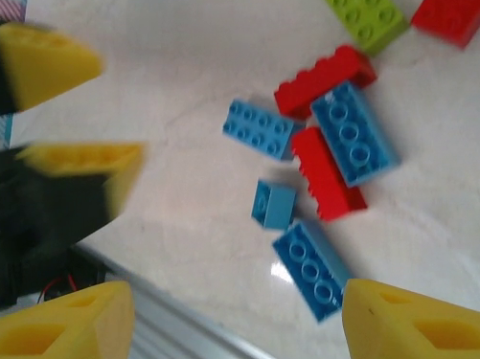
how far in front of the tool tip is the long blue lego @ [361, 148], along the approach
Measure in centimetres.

About 15.5 centimetres, forward only.

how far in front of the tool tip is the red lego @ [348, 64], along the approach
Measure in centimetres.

About 17.4 centimetres, forward only.

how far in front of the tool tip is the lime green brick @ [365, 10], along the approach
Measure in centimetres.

About 19.7 centimetres, forward only.

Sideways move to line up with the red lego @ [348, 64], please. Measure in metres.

0.073 metres right or so.

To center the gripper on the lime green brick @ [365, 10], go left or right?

That's right.

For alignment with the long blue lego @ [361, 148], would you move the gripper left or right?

I'd say right.

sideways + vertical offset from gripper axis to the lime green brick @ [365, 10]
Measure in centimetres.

Go 8.7 centimetres right and 5.1 centimetres up.

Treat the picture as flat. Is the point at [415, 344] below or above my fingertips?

The point at [415, 344] appears below the fingertips in the picture.

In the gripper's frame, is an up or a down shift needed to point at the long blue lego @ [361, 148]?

It's down.

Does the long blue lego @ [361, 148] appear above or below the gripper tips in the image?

In the image, the long blue lego @ [361, 148] is above the gripper tips.

